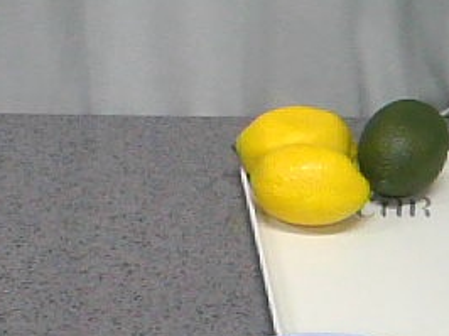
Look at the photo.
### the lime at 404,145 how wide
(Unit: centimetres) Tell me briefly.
Roughly 6.5 cm.

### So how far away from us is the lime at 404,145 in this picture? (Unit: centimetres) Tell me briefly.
60.6 cm from the camera.

